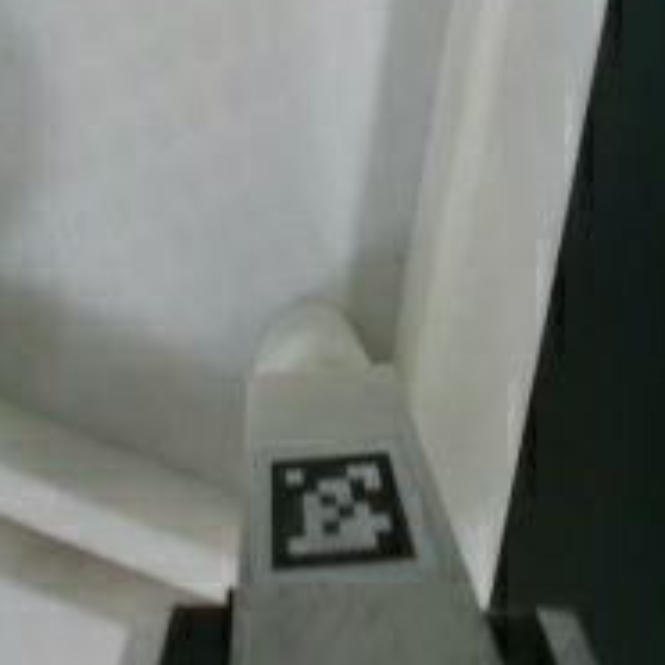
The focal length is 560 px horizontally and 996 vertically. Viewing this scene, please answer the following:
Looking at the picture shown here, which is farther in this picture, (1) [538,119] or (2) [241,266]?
(2) [241,266]

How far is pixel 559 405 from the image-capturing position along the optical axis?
0.17 meters

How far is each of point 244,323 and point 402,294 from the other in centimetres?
4.3

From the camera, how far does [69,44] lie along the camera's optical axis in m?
0.14

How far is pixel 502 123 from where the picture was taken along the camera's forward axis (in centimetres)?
13.0

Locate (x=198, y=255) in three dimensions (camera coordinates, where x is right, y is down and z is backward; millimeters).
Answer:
(-36, -12, -151)

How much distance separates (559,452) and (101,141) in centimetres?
13.6

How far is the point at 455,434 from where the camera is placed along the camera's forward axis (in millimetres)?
136

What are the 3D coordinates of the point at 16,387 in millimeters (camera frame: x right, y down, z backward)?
(-85, 8, -150)

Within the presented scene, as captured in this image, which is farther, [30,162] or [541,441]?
[541,441]

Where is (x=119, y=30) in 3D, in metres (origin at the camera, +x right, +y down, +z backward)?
(-0.054, -0.043, -0.143)

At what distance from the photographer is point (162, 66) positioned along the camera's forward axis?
145 mm

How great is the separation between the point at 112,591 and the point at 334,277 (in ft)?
0.24

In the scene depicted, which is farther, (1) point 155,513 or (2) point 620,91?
(2) point 620,91

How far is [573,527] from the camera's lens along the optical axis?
6.66 inches

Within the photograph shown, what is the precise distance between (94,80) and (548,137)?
111 mm

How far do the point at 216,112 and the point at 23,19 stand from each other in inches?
1.93

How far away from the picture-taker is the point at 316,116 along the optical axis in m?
0.15

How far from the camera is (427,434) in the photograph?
0.445ft

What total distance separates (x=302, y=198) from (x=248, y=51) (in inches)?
1.00

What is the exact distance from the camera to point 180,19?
0.14 metres
